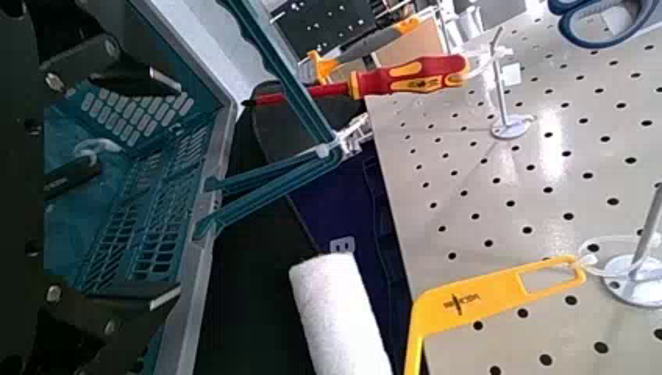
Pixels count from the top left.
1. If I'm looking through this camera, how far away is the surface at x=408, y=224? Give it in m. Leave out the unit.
0.311
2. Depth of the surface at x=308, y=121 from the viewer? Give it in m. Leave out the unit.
0.203
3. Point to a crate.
x=164, y=157
